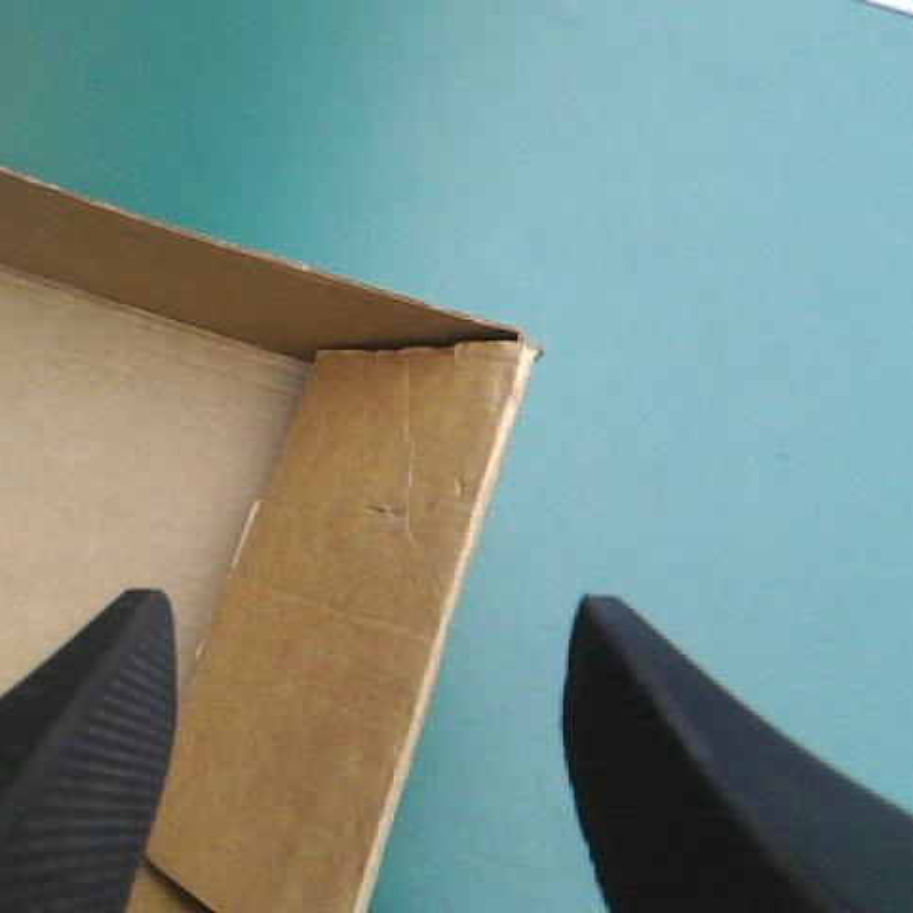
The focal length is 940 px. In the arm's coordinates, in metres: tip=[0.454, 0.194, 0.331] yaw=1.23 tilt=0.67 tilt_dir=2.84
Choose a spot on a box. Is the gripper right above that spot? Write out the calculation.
Box: pixel (40, 400)
Where the gripper would land: (377, 685)
Gap right in the picture: about -0.136 m
Gap up in the picture: about 0.111 m
Picture right, in the arm's axes = (cos(yaw), sin(yaw)) = (cos(1.23), sin(1.23)) = (0.334, 0.942)
Picture up, in the arm's axes = (-sin(yaw), cos(yaw)) = (-0.942, 0.334)
Move = gap right * picture right + gap up * picture up = -0.136 * (0.334, 0.942) + 0.111 * (-0.942, 0.334) = (-0.150, -0.091) m
New position = tip + move = (0.454, 0.194) + (-0.150, -0.091) = (0.304, 0.103) m
Distance to move = sqrt((-0.150)^2 + (-0.091)^2) = 0.175 m
Lined up (within 0.02 m)? 0.175 >= 0.02, so no
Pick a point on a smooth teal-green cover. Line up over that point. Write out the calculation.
Smooth teal-green cover: pixel (712, 194)
Where the gripper would land: (377, 685)
Gap right in the picture: about 0.137 m
Gap up in the picture: about 0.203 m
Picture right, in the arm's axes = (cos(yaw), sin(yaw)) = (cos(1.23), sin(1.23)) = (0.334, 0.942)
Picture up, in the arm's axes = (-sin(yaw), cos(yaw)) = (-0.942, 0.334)
Move = gap right * picture right + gap up * picture up = 0.137 * (0.334, 0.942) + 0.203 * (-0.942, 0.334) = (-0.145, 0.197) m
New position = tip + move = (0.454, 0.194) + (-0.145, 0.197) = (0.309, 0.391) m
Distance to move = sqrt((-0.145)^2 + 0.197^2) = 0.245 m
Lined up to begin with (within 0.02 m)? 0.245 >= 0.02, so no
